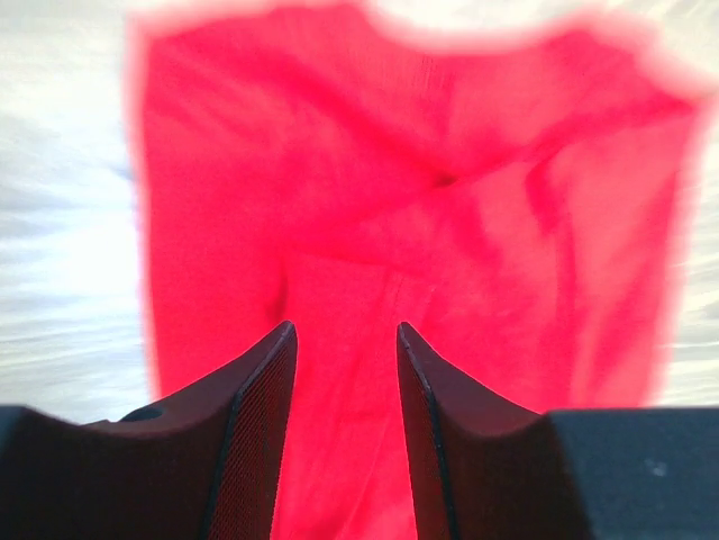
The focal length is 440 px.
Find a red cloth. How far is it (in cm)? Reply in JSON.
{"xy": [348, 180], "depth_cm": 20.9}
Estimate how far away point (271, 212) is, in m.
0.20
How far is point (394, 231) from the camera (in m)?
0.22
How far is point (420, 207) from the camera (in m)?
0.22
